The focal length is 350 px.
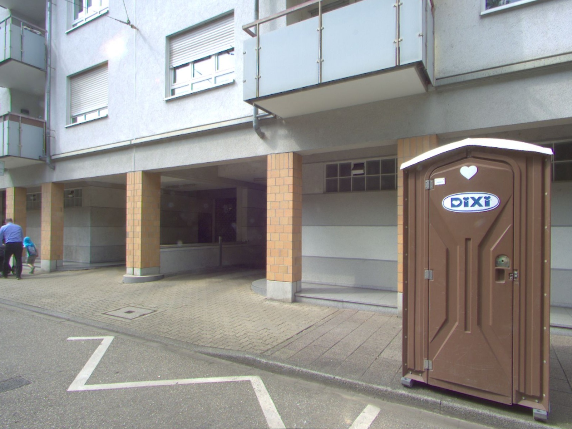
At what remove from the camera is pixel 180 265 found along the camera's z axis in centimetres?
1017

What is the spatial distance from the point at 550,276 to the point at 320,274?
536 cm

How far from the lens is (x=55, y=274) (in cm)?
1066

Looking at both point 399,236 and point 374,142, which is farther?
point 399,236

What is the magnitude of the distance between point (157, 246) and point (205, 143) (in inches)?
127

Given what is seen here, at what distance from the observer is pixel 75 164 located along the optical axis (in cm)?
1071

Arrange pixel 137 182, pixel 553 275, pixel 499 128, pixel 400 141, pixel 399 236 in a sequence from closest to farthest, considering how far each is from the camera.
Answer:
pixel 553 275 < pixel 499 128 < pixel 400 141 < pixel 399 236 < pixel 137 182

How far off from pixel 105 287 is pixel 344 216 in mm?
5832

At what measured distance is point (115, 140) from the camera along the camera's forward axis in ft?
31.9

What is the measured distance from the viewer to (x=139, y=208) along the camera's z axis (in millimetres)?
9121

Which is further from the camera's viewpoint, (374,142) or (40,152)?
(40,152)

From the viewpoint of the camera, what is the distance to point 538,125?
4872 mm

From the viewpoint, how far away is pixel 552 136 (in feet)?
18.9

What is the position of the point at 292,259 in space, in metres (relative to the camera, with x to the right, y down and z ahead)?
(0.12, 0.82, 6.73)

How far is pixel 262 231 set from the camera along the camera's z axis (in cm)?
1381

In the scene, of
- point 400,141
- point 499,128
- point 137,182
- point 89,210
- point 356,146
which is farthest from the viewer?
point 89,210

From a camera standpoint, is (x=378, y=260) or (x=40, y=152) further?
(x=40, y=152)

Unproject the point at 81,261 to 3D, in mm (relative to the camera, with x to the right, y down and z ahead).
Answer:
(-7401, 1626, 12704)

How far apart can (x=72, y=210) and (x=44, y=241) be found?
6.17 feet

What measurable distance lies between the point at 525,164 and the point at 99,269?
38.5 ft

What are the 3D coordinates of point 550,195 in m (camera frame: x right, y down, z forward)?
(2.03, -0.14, 2.68)

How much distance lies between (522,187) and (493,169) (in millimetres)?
246

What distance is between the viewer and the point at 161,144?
8.79 meters
